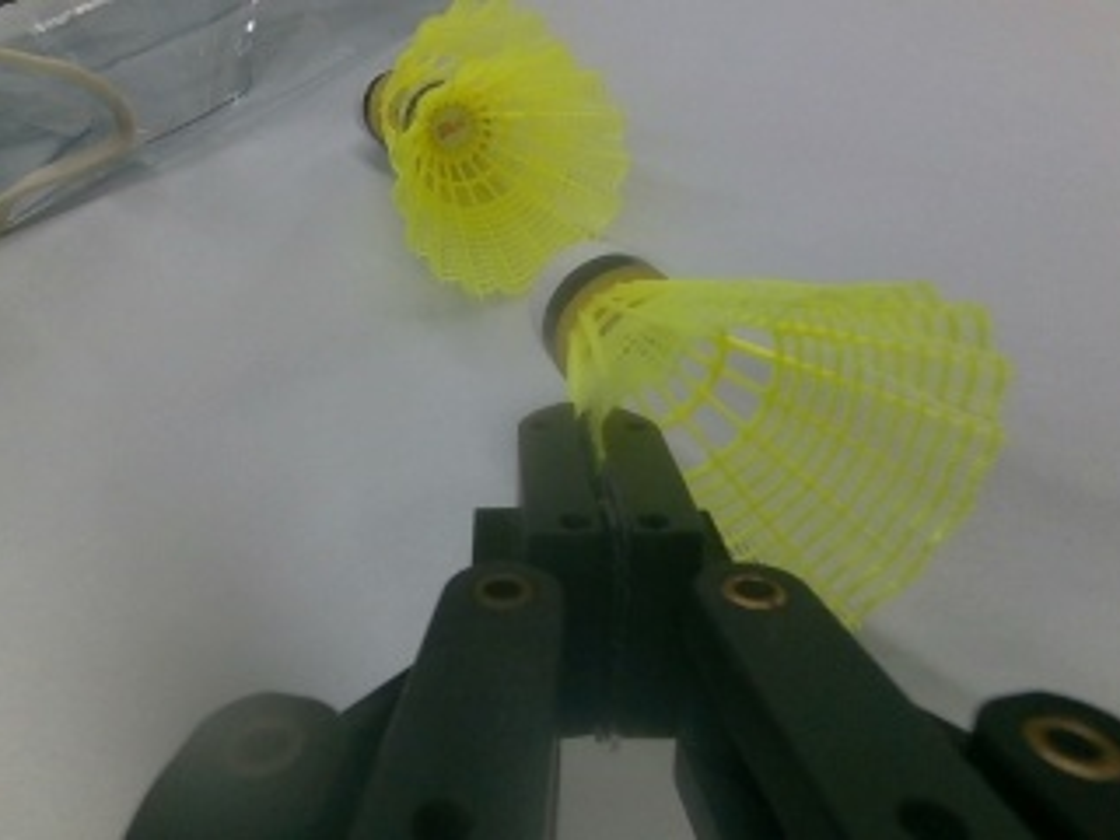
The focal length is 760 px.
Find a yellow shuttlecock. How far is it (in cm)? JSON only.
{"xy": [817, 390], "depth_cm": 15.1}
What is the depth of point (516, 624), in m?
0.068
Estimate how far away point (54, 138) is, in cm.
31.6
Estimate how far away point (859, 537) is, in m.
0.135
